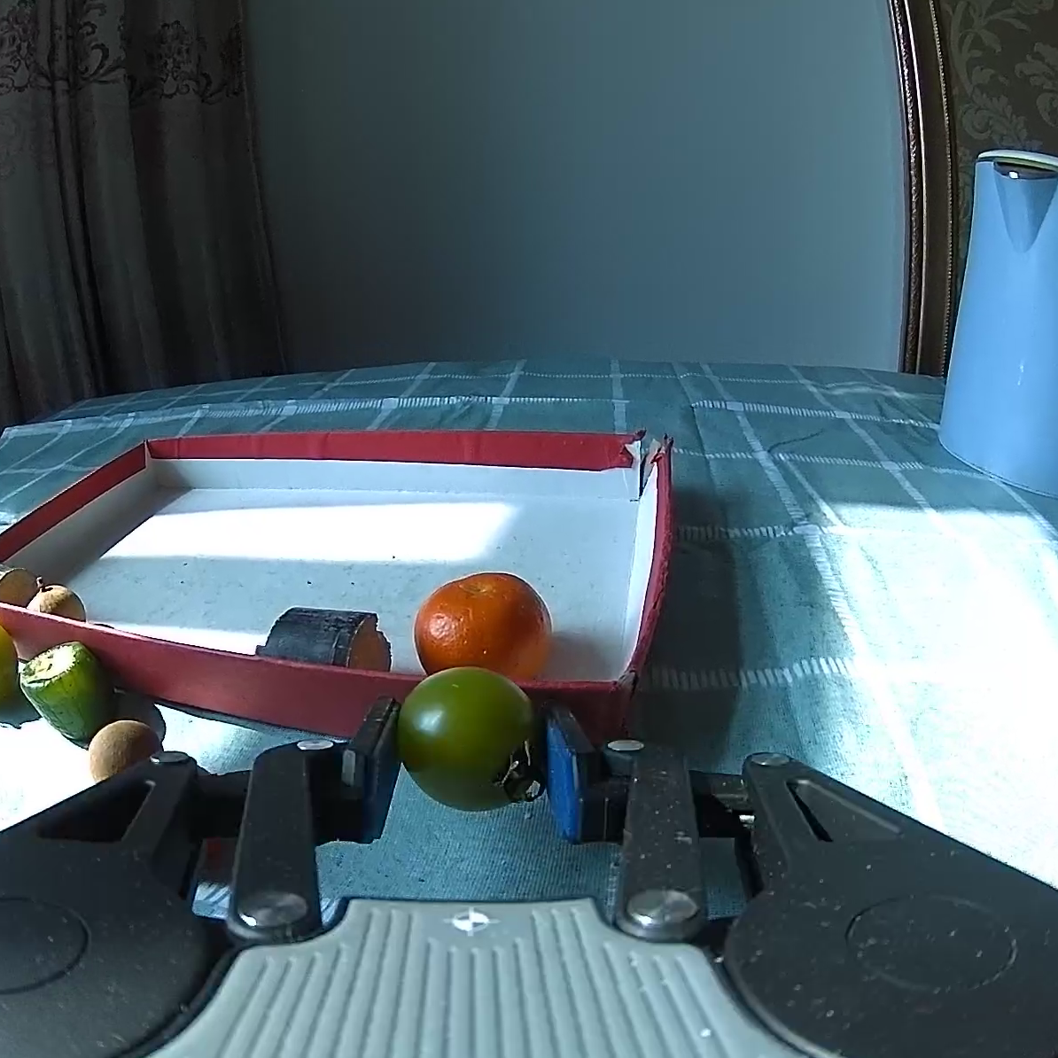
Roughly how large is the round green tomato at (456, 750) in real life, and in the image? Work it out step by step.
True size ≈ 2.7 cm
Edge pixels: (437, 800), (487, 670)
Apparent size = sqrt((487 - 437)^2 + (800 - 670)^2) = 139 px
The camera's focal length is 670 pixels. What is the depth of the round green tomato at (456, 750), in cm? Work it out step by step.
Distance = focal length * true size / apparent size = 670 * 2.7 / 139 = 13.0 cm
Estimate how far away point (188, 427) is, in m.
0.53
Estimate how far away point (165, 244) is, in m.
1.09
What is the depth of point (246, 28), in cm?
103.0
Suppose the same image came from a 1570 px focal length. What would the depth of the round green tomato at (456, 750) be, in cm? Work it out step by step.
Distance = focal length * true size / apparent size = 1570 * 2.7 / 139 = 30.5 cm
